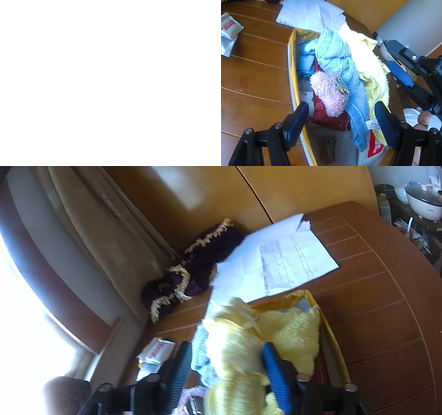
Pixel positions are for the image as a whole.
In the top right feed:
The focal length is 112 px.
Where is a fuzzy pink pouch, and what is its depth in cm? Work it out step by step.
Location: (330, 93)
Opposite edges: (320, 71), (342, 111)
Apparent size = √((342 − 320)² + (111 − 71)²) = 46 px
Real size ≈ 5.5 cm
Distance from the camera = focal length × real size ÷ apparent size = 112 × 5.5 ÷ 46 = 13.4 cm
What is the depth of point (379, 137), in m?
0.15
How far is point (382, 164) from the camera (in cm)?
17.6
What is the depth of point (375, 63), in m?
0.17
